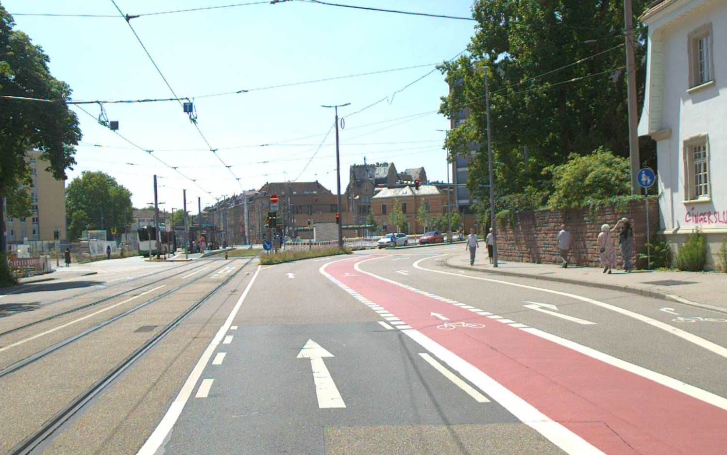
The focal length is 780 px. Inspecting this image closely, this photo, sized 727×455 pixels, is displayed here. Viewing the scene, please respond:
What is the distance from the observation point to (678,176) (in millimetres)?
25401

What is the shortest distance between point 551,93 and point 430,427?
35.4 m

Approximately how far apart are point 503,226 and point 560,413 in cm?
3545

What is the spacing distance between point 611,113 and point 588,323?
2414 centimetres

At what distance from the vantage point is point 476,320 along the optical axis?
13.9 meters

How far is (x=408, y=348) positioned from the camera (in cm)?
1058

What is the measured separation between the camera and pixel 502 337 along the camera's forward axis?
454 inches

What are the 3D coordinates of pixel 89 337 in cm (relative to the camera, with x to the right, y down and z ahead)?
(-454, 173, 1290)

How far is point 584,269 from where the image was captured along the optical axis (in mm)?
29017

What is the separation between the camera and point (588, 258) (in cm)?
3067

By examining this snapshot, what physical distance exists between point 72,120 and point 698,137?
26321 millimetres

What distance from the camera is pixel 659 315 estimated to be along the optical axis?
48.1ft

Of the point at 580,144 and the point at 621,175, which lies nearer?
the point at 621,175

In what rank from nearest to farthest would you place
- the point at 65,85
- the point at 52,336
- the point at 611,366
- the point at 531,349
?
1. the point at 611,366
2. the point at 531,349
3. the point at 52,336
4. the point at 65,85

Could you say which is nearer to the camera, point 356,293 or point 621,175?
point 356,293

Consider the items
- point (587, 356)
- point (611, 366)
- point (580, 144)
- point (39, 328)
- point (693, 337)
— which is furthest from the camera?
point (580, 144)

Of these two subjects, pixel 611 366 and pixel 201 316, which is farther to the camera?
pixel 201 316

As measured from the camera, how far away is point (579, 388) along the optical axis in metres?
7.76

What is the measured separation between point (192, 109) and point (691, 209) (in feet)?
53.2

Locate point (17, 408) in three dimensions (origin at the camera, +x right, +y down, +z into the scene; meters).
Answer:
(-3.26, 1.63, 7.32)

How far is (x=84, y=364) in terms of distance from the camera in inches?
392

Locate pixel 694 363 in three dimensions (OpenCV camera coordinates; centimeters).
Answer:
(383, 151, 913)

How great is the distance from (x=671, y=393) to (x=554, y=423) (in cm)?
185
